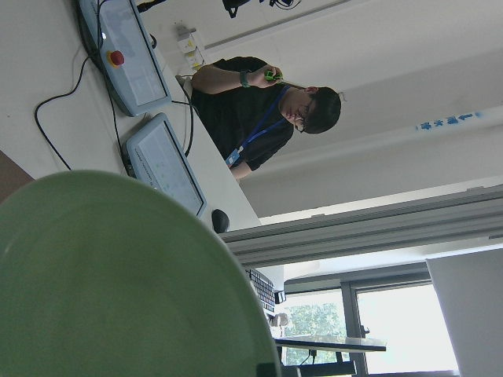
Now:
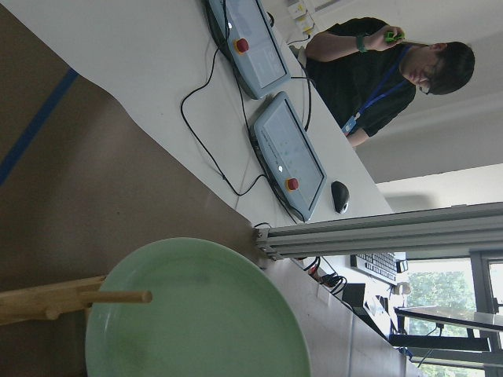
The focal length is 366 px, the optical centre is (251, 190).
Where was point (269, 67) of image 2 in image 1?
[145, 84]
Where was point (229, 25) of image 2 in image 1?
[103, 35]
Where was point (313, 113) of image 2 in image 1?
[194, 139]
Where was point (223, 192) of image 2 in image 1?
hidden
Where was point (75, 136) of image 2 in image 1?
out of view
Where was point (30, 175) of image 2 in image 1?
out of view
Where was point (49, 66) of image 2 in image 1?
out of view
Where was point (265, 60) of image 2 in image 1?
[141, 76]
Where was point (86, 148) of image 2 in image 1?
out of view
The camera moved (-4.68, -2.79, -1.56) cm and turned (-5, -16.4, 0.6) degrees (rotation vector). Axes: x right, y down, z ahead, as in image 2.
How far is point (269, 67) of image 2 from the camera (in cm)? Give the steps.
Match in image 1: (145, 84)
Lens distortion: small
Without the rotation = (145, 84) rotated by (5, 16.4, -0.6) degrees = (250, 54)
Parallax in x = 250 − 269 = -19 px
Pixels from centre = 250 − 251 = -1 px
Depth = (focal length × move right − pixels from centre × move ahead) / parallax = (366 × (-4.68) − (-1) × (-1.56)) / (-19) = (-1712.88 − 1.56) / (-19) = -1714.44 / (-19) = 90.2 cm
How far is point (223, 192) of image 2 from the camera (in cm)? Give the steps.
Match in image 1: hidden, so can't triangulate
Depth by eye ≈ 78.2 cm
